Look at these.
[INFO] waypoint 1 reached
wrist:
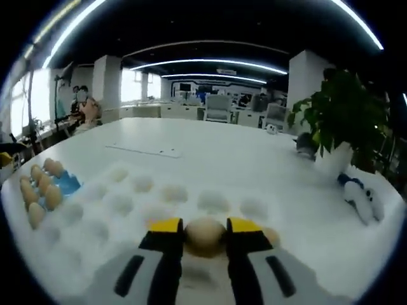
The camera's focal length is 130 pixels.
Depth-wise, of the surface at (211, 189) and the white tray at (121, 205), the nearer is the white tray at (121, 205).
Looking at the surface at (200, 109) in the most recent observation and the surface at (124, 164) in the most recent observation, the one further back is the surface at (200, 109) in the most recent observation.
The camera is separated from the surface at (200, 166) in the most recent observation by 0.302 meters.
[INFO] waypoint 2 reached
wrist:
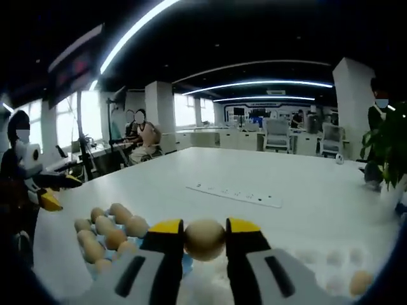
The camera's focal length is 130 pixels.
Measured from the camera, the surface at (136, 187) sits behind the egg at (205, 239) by 0.332 meters.
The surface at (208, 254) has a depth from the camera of 0.090 meters.
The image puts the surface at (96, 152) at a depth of 1.454 meters.
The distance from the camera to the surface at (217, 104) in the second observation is 5.837 meters.
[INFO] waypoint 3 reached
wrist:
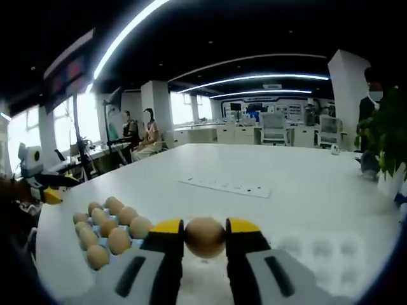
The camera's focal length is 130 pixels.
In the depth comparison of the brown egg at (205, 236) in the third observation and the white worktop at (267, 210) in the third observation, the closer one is the brown egg.
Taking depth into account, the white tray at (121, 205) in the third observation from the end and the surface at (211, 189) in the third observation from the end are 0.149 meters apart.
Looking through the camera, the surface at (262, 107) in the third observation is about 4.725 meters away.
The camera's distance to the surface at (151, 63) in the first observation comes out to 3.912 meters.
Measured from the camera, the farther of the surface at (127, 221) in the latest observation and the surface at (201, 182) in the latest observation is the surface at (201, 182) in the latest observation.
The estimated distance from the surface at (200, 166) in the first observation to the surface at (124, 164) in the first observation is 0.201 meters.
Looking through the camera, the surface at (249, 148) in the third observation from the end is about 0.405 meters away.
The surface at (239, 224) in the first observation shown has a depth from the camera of 0.098 meters.
